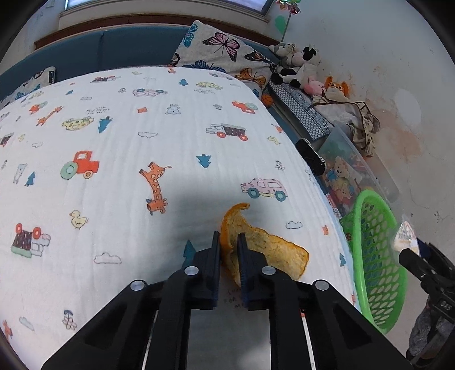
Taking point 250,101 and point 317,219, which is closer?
point 317,219

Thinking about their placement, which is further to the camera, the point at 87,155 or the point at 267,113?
the point at 267,113

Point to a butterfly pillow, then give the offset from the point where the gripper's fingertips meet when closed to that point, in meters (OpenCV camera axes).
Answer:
[218,48], offset (-0.043, -0.804, 0.565)

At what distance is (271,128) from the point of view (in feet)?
0.806

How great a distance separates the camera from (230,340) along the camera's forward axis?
9.1 cm

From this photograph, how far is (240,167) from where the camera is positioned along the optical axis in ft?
0.593

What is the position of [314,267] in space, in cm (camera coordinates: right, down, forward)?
(8.5, 7.1, 14.3)

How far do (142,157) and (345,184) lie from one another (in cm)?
73.6

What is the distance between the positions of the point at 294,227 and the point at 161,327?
5.78 inches

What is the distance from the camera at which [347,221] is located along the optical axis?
0.229 m

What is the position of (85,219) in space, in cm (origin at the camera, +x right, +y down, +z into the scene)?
(-10.9, 2.0, 10.1)

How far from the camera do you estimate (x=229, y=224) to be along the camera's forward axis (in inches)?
4.53

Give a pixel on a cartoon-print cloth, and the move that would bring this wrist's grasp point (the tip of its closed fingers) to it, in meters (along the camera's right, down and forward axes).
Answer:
(127, 148), offset (-0.097, -0.079, 0.018)

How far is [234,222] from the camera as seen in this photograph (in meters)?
0.120

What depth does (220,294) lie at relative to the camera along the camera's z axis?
10.9cm

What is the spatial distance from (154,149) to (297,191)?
0.161 m

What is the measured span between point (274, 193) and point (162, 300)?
147mm

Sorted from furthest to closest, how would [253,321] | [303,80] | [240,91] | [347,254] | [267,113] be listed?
[303,80]
[240,91]
[267,113]
[347,254]
[253,321]

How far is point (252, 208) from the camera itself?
0.517 ft

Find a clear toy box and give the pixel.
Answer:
(353, 168)
